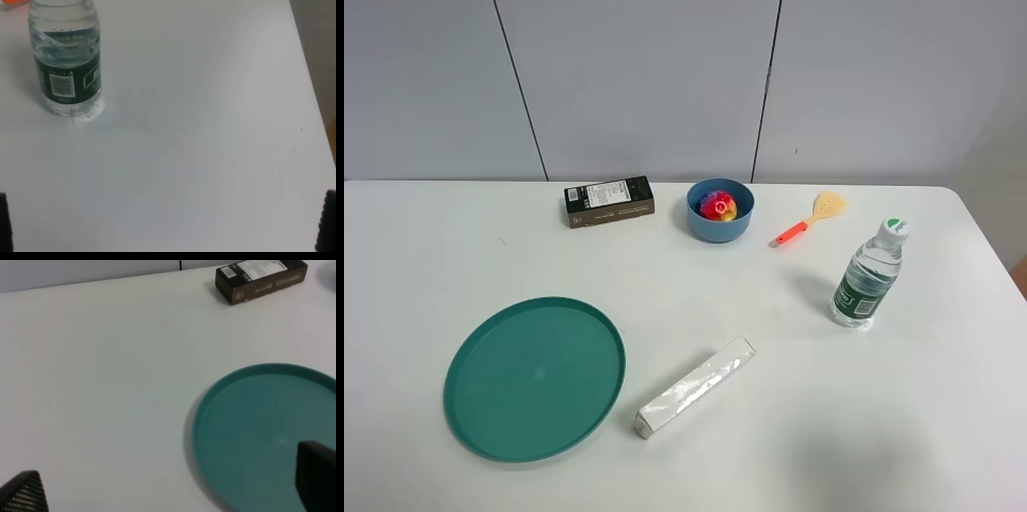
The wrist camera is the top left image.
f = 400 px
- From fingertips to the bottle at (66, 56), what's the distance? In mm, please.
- My estimate: 257 mm.
